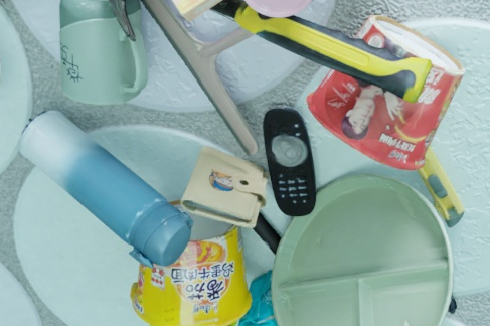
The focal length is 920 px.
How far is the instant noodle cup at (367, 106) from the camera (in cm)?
91.9
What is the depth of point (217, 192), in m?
0.990
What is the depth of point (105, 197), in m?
0.952
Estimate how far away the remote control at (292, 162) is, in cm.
103.1
